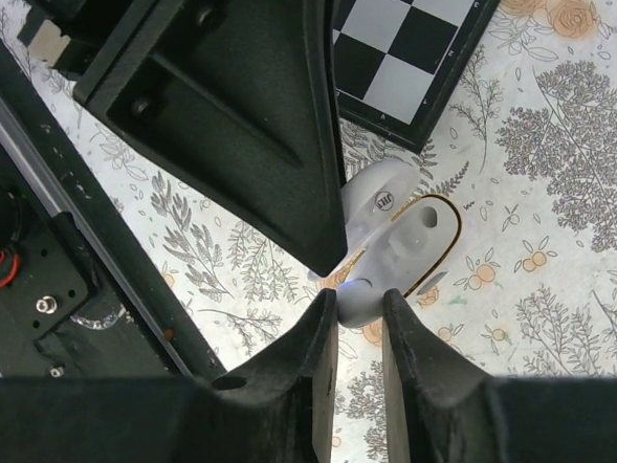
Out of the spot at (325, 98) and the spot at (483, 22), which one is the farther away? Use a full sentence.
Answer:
Between the spot at (483, 22) and the spot at (325, 98), the one that lies farther from the camera is the spot at (483, 22).
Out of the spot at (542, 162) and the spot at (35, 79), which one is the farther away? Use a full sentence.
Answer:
Between the spot at (35, 79) and the spot at (542, 162), the one that lies farther from the camera is the spot at (35, 79).
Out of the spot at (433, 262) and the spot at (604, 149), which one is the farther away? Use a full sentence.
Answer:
Between the spot at (604, 149) and the spot at (433, 262), the one that lies farther from the camera is the spot at (604, 149).
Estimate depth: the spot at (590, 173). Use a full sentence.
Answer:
From where the picture was taken, the spot at (590, 173) is about 28.3 cm away.
